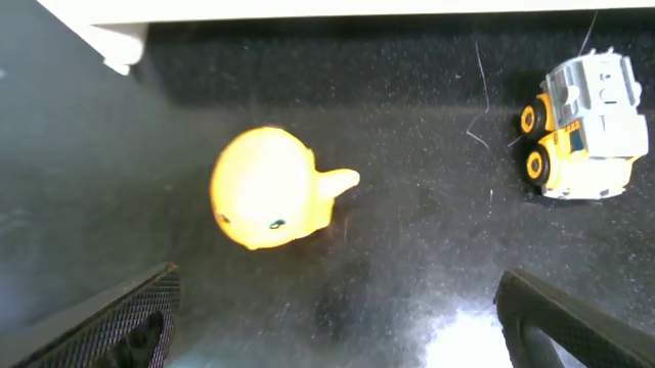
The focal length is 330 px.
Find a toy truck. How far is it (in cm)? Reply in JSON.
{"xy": [583, 124], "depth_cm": 23.1}
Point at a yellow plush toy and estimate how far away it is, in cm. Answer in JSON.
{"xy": [271, 193], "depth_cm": 17.4}
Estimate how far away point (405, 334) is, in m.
0.265
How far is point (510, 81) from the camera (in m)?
0.315
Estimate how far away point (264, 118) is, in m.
0.335
